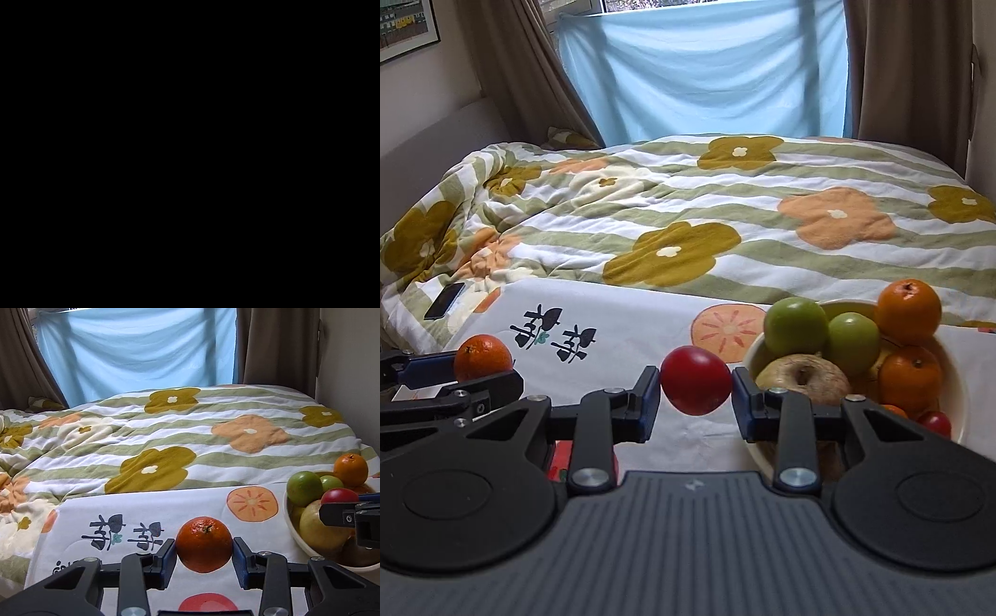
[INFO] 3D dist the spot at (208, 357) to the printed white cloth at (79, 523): 1.395 m
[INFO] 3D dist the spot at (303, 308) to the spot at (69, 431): 1.430 m
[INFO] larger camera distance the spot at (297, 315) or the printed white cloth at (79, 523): The spot at (297, 315)
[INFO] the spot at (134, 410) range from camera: 1.136 m
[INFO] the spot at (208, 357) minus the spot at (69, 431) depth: 0.478 m
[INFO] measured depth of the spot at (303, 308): 1.104 m
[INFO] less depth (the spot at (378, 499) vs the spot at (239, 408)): The spot at (378, 499)
